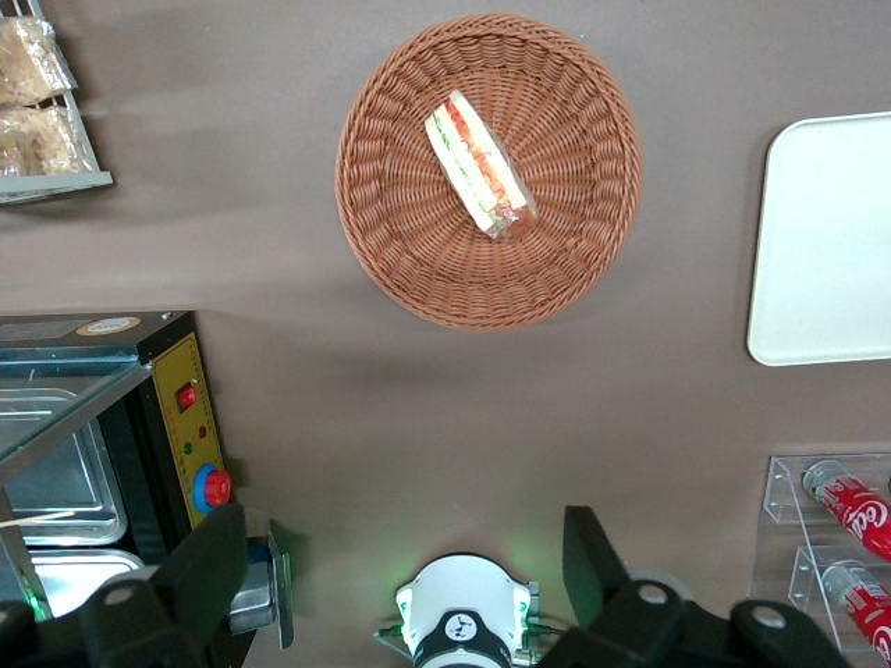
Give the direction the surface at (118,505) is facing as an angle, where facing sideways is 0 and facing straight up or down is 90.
Roughly 65 degrees
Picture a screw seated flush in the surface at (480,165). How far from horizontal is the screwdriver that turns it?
Roughly 53 degrees
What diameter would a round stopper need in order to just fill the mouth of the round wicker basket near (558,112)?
Roughly 27.4 cm
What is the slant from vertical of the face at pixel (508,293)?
Roughly 43 degrees
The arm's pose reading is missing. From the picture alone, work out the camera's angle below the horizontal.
Roughly 70 degrees
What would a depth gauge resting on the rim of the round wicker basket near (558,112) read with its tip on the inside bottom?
Roughly 4.9 cm
